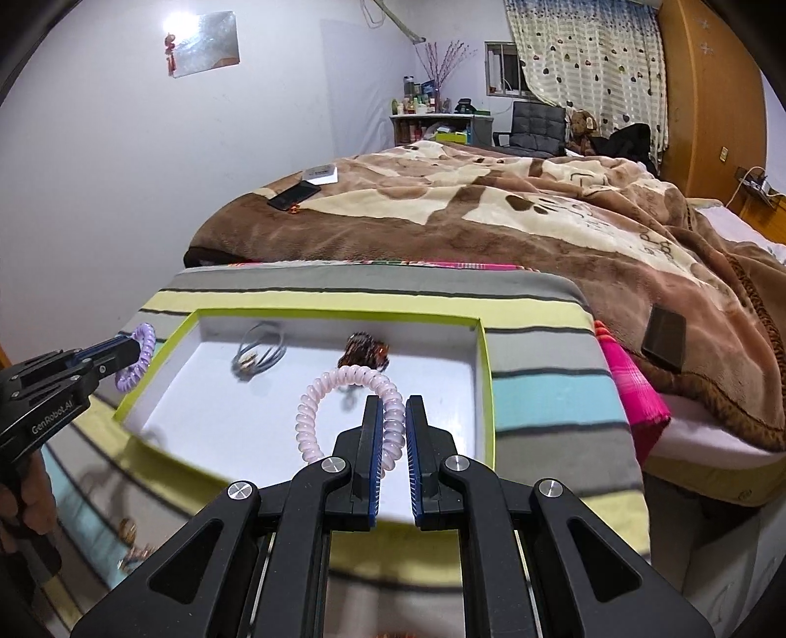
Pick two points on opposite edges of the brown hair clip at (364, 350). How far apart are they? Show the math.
Real size ≈ 3.5 cm
Opposite edges: (344, 349), (388, 353)
Size in the image = √((388 − 344)² + (353 − 349)²) = 44 px
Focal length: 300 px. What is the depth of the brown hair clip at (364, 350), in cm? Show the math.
Distance from the camera = focal length × real size / size in the image = 300 × 3.5 / 44 = 23.9 cm
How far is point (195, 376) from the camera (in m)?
0.24
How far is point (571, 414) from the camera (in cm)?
18.0
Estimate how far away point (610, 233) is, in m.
0.53
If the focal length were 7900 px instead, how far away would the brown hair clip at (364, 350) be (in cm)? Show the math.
Distance from the camera = focal length × real size / size in the image = 7900 × 3.5 / 44 = 628.4 cm
